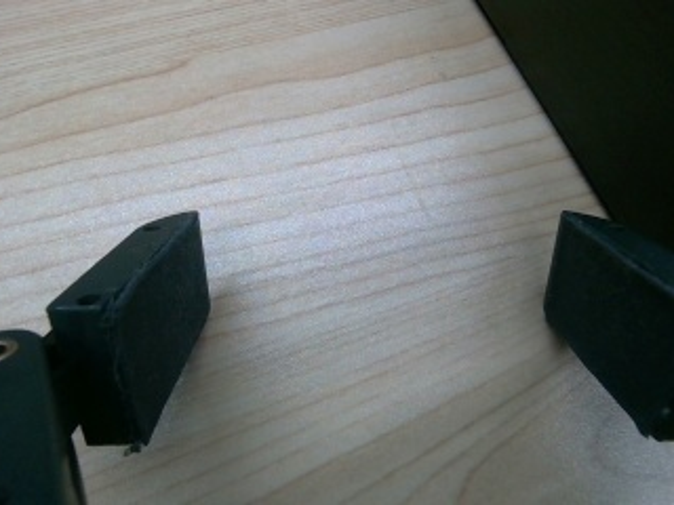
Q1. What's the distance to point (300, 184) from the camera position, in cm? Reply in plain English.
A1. From where the picture was taken, point (300, 184) is about 12 cm away.

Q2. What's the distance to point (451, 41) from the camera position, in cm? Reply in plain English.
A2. From where the picture was taken, point (451, 41) is about 14 cm away.

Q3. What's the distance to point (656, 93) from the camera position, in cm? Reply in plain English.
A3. From where the picture was taken, point (656, 93) is about 9 cm away.

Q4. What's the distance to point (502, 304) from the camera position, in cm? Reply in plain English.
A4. From where the picture was taken, point (502, 304) is about 10 cm away.

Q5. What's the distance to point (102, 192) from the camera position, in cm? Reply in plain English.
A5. From where the picture was taken, point (102, 192) is about 11 cm away.

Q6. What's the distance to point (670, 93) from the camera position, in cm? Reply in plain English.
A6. From where the picture was taken, point (670, 93) is about 8 cm away.

